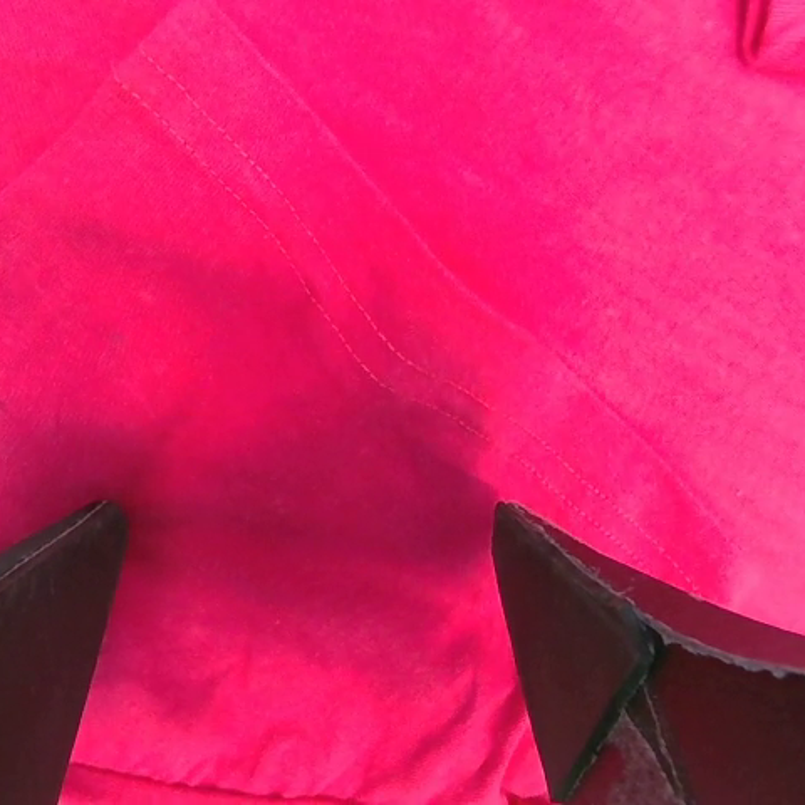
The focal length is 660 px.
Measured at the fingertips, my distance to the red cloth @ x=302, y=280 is 0.052 m.
